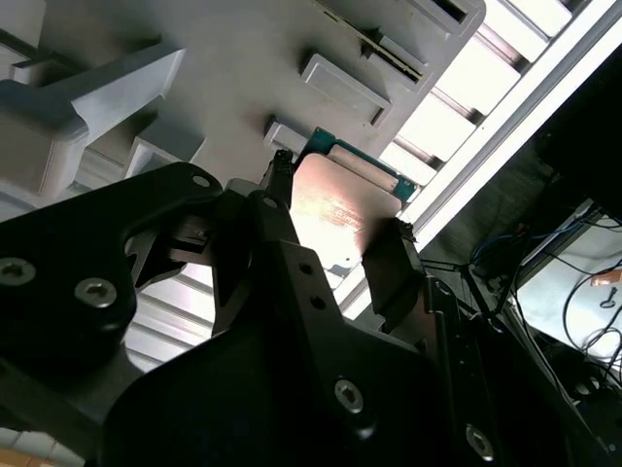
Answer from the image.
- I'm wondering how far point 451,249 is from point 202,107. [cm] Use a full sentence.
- Point 202,107 and point 451,249 are 122.5 centimeters apart.
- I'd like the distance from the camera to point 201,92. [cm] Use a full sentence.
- The z-distance from the camera to point 201,92 is 24.5 centimeters.
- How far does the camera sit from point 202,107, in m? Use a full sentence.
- The z-distance from the camera to point 202,107 is 0.250 meters.
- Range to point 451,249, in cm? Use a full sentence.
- Seen from the camera, point 451,249 lies at a depth of 133.1 centimeters.
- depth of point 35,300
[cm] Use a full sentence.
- Relative to the camera, point 35,300 sits at a depth of 5.8 centimeters.
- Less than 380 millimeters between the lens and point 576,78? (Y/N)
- Y
